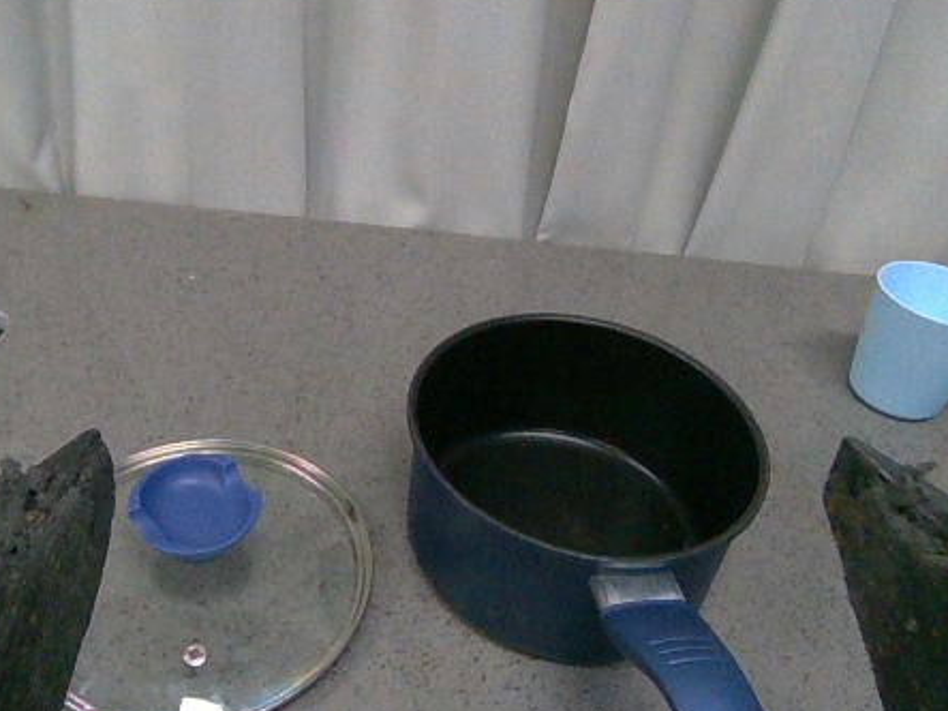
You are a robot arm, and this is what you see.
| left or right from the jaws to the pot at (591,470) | Right |
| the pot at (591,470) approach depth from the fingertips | 0.29 metres |
